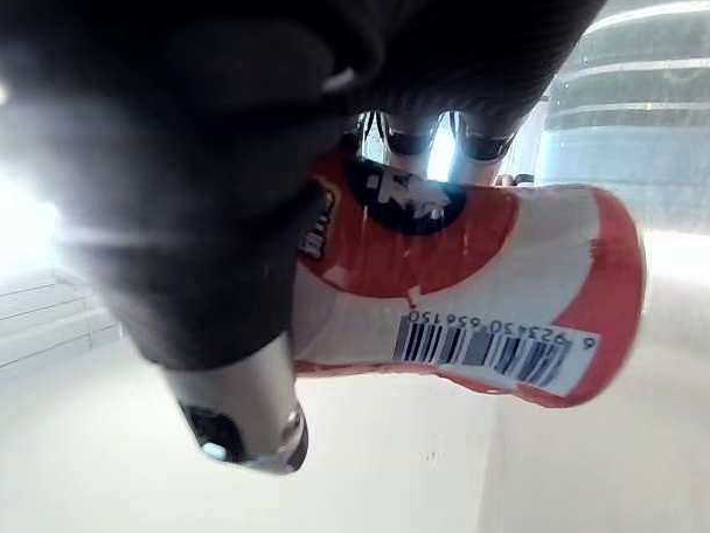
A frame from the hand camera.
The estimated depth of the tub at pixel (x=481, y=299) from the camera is 3.5 in.
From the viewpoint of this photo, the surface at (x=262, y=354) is 2.7 in away.
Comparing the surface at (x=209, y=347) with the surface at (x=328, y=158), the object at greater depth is the surface at (x=328, y=158).
